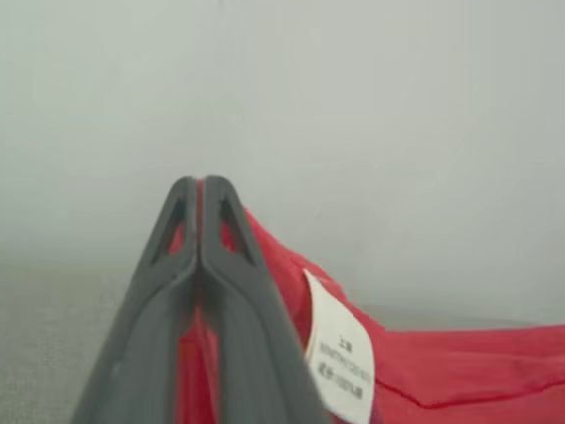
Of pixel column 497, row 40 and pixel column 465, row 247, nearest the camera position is pixel column 497, row 40.
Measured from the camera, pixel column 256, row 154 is 547 mm away.
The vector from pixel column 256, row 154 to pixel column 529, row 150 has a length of 364 mm.
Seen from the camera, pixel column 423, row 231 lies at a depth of 690 mm.
